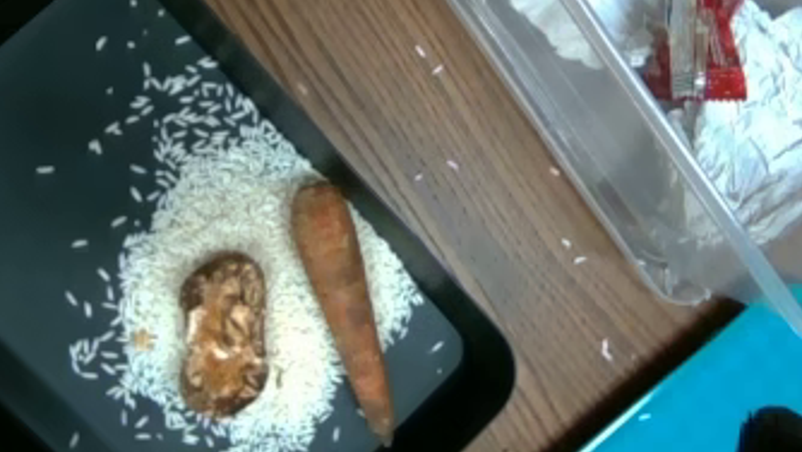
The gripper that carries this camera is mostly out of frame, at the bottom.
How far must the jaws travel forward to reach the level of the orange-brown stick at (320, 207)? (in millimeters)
217 millimeters
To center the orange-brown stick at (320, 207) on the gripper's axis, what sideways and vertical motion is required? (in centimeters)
2.0 centimeters to the left, then 9.1 centimeters down
